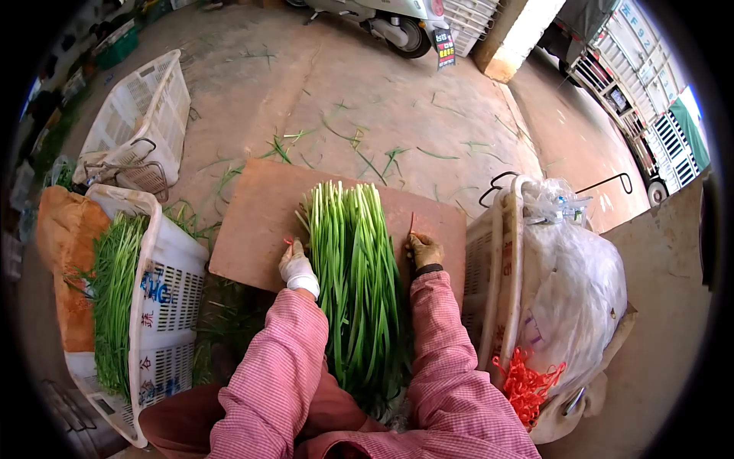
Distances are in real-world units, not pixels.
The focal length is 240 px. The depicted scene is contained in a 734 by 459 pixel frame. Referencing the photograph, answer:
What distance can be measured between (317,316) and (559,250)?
0.486m

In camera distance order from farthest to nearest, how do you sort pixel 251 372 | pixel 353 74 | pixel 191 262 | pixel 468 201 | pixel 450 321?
1. pixel 353 74
2. pixel 468 201
3. pixel 191 262
4. pixel 450 321
5. pixel 251 372

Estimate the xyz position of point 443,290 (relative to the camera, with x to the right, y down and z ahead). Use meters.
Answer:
(0.150, 0.105, 0.395)

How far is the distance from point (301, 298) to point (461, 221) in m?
0.451

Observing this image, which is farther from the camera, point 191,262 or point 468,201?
point 468,201

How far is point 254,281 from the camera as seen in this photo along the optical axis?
45.0 centimetres

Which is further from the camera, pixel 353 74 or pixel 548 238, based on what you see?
pixel 353 74

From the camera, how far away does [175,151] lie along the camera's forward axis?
0.721 m

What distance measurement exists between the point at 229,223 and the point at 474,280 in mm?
658

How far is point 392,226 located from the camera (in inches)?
20.96

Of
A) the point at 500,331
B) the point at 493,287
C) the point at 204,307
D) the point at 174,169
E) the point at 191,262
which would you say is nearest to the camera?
the point at 500,331

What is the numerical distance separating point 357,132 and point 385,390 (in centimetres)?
97.1

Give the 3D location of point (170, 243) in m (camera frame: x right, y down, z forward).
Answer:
(-0.457, 0.027, 0.428)

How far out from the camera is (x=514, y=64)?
1197 millimetres

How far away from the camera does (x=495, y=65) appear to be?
129.5cm

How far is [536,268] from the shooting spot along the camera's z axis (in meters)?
0.385

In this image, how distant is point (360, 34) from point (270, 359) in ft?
6.412

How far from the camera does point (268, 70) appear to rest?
1038mm

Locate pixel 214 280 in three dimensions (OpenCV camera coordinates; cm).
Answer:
(-49.8, 16.6, 67.6)

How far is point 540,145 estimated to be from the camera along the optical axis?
132.3 centimetres

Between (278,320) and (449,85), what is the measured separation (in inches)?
63.50

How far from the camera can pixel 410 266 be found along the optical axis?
51.4cm

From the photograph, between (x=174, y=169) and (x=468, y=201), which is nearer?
(x=174, y=169)
